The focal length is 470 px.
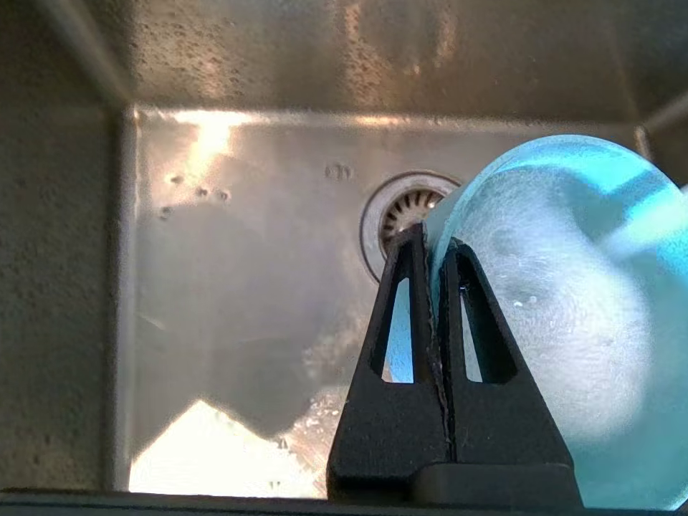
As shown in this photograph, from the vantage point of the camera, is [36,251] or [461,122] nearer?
[36,251]

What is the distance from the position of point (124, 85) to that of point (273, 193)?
13.0 cm

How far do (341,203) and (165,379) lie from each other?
0.623 feet

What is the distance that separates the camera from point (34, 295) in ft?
0.819

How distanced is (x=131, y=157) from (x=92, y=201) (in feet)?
0.212

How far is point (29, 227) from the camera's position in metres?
0.248

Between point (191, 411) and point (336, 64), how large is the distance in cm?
27.3

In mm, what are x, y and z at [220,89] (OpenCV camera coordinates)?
(-94, -130, 367)

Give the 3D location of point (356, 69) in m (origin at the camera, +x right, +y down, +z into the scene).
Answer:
(0.010, -0.141, 0.351)

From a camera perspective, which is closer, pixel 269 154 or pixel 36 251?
pixel 36 251

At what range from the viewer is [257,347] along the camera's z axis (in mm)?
360

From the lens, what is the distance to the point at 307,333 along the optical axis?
0.366m

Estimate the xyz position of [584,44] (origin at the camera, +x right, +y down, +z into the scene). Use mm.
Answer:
(178, -158, 331)

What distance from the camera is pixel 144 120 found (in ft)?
1.241

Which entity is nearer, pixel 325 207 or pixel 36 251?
pixel 36 251

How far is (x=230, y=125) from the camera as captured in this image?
0.389 m

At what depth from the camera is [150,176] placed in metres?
0.372

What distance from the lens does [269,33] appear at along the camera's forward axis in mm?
310

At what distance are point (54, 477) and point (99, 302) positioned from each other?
10.7 centimetres

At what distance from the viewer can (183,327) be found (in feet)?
1.166

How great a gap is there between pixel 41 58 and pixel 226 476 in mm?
282
